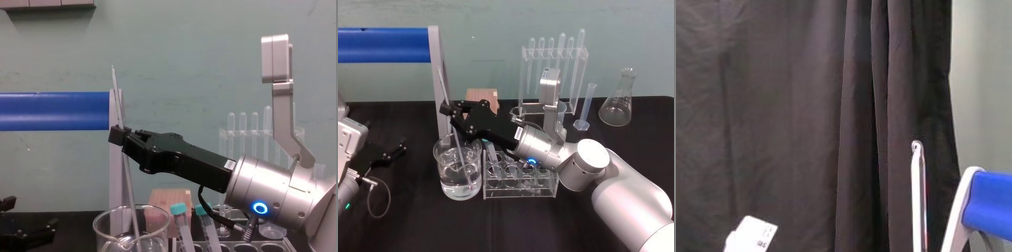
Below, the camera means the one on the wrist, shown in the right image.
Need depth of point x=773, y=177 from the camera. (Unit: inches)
I'd estimate 47.6 inches.
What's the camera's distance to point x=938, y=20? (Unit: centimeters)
About 105.9 centimeters.
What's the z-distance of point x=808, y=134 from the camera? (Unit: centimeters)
The depth is 119.1 centimeters.
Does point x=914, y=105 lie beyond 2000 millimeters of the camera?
No
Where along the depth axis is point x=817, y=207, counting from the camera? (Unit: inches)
Somewhere near 45.6 inches.
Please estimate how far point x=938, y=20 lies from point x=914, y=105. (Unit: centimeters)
About 26.3 centimeters, straight-line.
